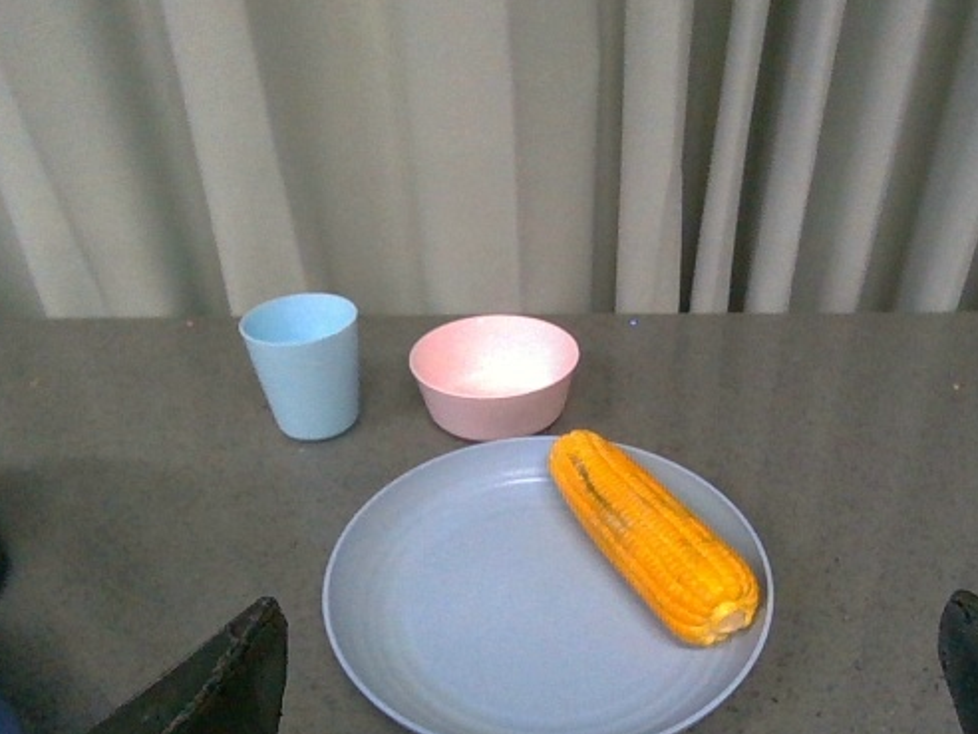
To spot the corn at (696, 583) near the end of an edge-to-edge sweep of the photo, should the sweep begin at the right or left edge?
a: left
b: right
a

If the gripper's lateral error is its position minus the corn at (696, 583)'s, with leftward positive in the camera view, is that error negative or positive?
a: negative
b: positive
b

